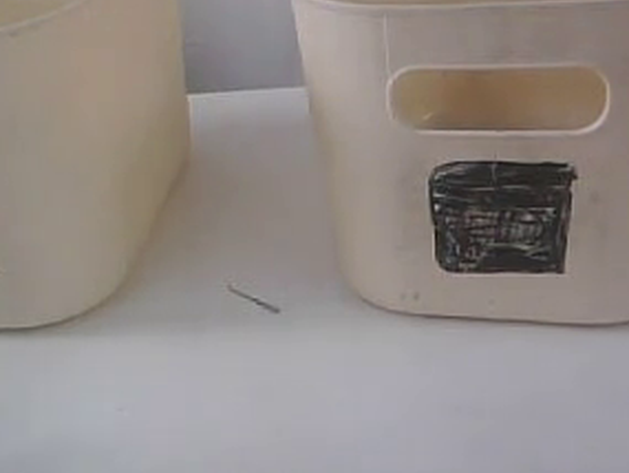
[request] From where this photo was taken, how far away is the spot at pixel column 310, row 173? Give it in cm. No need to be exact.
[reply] around 68 cm
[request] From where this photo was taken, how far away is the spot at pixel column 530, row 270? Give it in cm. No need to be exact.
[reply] around 49 cm
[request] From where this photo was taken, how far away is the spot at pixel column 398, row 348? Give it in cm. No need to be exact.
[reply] around 51 cm
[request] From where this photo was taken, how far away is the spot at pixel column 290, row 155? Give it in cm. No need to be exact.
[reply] around 71 cm
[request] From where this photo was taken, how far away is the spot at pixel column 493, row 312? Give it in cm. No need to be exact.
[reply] around 51 cm
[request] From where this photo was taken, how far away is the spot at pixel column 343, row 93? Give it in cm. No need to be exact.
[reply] around 46 cm
